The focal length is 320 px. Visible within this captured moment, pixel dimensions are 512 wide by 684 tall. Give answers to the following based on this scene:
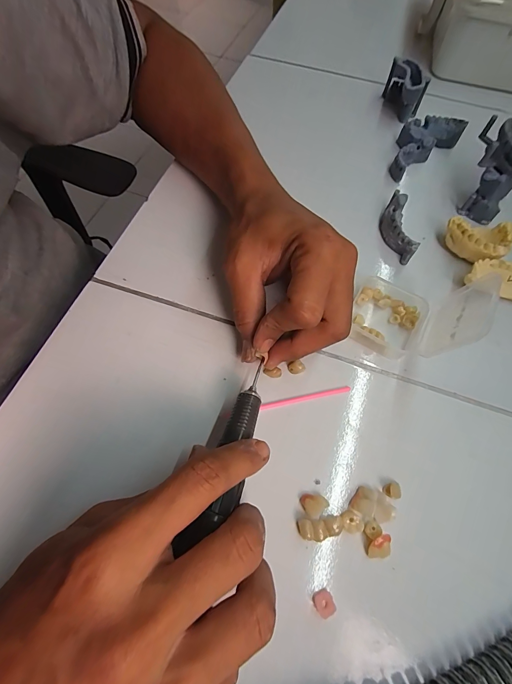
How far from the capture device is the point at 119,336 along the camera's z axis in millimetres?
251

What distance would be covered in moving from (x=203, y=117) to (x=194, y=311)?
6.57 inches

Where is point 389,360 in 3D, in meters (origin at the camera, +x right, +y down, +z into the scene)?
(0.105, 0.014, 0.253)

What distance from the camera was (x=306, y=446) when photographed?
22.2 centimetres

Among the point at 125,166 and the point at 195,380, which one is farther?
the point at 125,166

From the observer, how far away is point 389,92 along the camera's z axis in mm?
399

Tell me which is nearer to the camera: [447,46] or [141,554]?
[141,554]

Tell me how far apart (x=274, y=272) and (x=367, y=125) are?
361 mm

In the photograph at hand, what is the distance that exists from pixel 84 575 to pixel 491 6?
2.006 ft

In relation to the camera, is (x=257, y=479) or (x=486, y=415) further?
(x=486, y=415)

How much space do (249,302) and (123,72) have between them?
247 mm

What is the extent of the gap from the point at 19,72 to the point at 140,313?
177 millimetres

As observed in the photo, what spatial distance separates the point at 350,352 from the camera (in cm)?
25.5

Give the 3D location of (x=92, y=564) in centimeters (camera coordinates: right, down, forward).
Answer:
(-5.9, 8.0, 11.6)

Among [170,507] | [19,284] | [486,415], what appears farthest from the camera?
[19,284]

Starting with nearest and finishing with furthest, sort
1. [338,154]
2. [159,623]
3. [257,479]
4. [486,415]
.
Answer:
[159,623] → [257,479] → [486,415] → [338,154]

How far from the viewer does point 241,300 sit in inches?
8.66

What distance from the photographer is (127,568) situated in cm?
11.8

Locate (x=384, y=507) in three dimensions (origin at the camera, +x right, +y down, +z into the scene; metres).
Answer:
(0.080, 0.104, 0.202)

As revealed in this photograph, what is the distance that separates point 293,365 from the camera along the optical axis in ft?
0.788

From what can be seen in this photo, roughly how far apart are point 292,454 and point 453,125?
0.395 m

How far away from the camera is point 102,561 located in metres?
0.117

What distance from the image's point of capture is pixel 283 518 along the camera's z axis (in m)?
0.200
